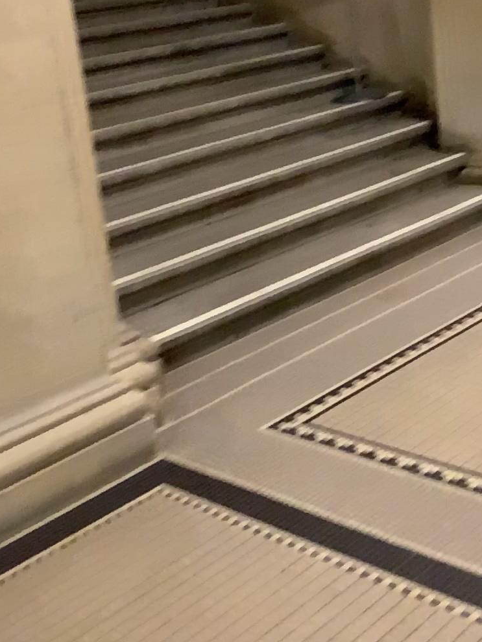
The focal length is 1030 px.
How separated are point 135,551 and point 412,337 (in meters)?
1.69

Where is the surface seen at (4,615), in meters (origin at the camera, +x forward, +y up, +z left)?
(2.64, -0.72, 0.58)

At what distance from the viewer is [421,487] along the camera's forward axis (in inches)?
117

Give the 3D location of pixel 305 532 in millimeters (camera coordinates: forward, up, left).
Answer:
(2823, -554, -171)

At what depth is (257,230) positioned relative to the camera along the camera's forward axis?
485 centimetres

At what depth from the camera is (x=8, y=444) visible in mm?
3010

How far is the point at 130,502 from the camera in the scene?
3.07m

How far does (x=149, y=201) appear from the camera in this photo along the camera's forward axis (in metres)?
4.96

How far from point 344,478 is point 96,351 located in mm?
865

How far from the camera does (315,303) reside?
15.1ft

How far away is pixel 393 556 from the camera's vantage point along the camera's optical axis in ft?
8.76

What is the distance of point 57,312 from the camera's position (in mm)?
3129

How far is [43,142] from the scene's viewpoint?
2.97 metres

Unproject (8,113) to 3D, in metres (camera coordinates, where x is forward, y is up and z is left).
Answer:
(2.87, 0.59, 0.66)
